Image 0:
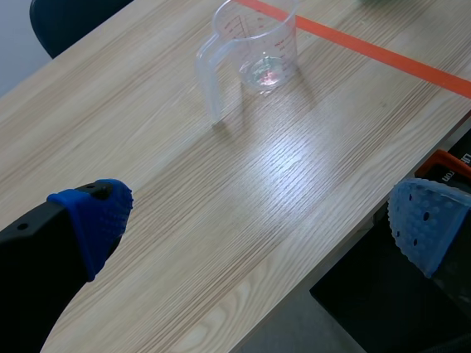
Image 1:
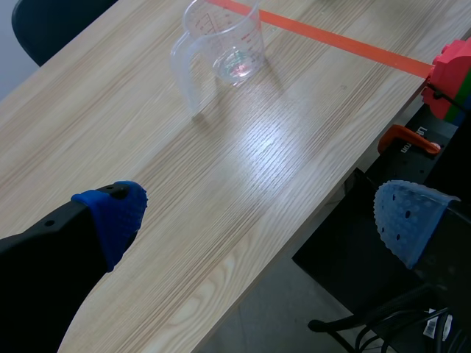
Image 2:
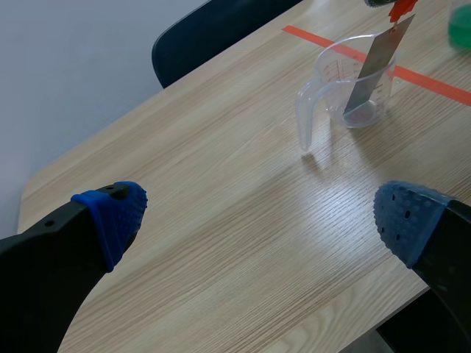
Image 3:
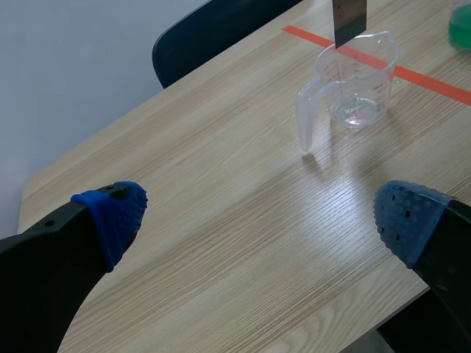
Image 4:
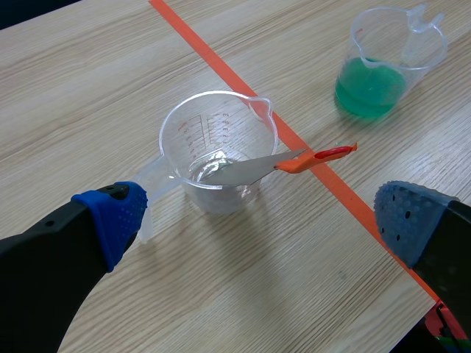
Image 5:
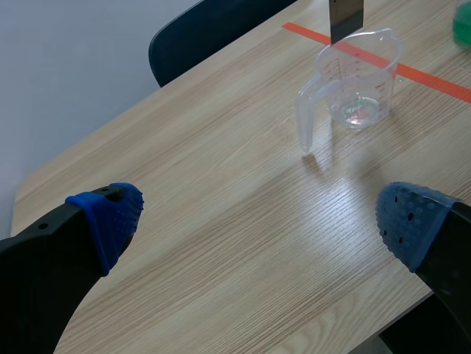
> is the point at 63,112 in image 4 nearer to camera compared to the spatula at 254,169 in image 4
No.
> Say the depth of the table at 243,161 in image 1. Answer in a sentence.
From where the picture was taken, the table at 243,161 in image 1 is about 32.8 centimetres away.
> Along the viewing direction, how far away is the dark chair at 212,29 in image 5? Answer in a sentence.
Looking through the camera, the dark chair at 212,29 in image 5 is about 67.7 centimetres away.
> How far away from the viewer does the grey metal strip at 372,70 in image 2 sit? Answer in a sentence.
The camera sees the grey metal strip at 372,70 in image 2 at a depth of 32.1 centimetres.
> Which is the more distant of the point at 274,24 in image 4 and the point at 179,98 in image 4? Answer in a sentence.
Comparing how far the point at 274,24 in image 4 and the point at 179,98 in image 4 are from the camera, the farther is the point at 274,24 in image 4.
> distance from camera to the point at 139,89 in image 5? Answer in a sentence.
Along the camera's viewing axis, the point at 139,89 in image 5 is 101.9 centimetres out.
